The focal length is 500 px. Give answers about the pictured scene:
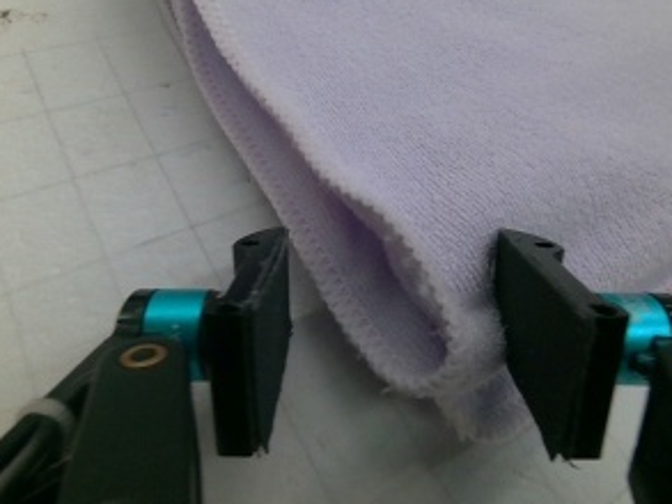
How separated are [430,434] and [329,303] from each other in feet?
0.109

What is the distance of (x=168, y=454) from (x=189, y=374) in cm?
1.3

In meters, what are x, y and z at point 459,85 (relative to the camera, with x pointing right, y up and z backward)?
(0.032, 0.043, -0.128)

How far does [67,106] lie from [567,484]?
146mm

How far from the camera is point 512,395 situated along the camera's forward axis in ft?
0.297

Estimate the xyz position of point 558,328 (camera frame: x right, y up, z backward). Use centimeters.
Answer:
(3.2, -1.1, -7.1)

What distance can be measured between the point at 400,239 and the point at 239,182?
4.9 centimetres

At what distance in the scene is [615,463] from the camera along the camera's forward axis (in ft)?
0.339

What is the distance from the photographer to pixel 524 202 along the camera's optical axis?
9.8cm

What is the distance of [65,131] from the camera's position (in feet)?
0.405

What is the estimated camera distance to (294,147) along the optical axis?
0.335 ft

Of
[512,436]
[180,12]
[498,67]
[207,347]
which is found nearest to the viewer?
[207,347]

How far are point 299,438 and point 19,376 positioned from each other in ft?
0.172

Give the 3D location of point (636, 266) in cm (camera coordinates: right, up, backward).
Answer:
(6.2, -0.3, -10.2)

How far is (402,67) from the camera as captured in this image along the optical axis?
5.14 inches

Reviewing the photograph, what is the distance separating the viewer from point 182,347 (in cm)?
6.9

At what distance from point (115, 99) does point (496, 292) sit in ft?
0.356

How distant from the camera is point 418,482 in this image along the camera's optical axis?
0.095 m

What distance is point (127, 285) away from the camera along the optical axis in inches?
4.11

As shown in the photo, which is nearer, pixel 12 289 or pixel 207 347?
pixel 207 347

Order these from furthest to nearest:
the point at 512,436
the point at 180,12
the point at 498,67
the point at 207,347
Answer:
1. the point at 498,67
2. the point at 180,12
3. the point at 512,436
4. the point at 207,347

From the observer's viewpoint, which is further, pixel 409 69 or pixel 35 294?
pixel 409 69
